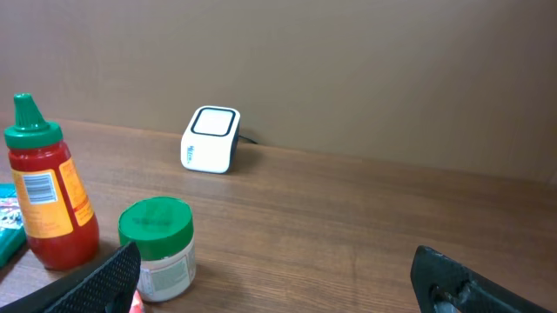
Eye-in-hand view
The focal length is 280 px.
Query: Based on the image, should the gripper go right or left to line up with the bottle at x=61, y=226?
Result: left
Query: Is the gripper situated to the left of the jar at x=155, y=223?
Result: Nope
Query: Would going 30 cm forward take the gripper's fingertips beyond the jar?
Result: Yep
